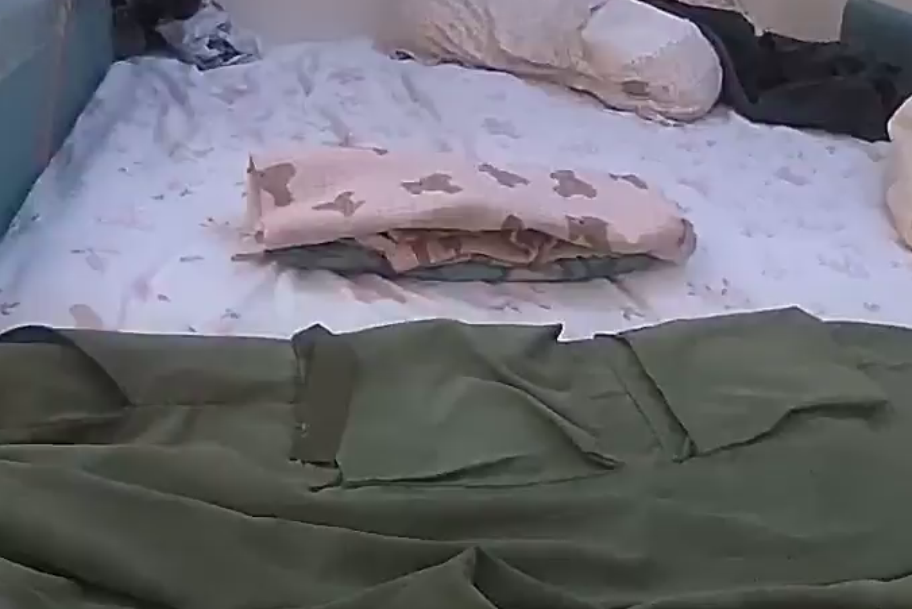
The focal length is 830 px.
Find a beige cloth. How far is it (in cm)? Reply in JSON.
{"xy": [424, 209], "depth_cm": 60.0}
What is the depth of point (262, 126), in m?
0.990
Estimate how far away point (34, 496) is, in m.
0.352
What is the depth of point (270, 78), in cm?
120.6
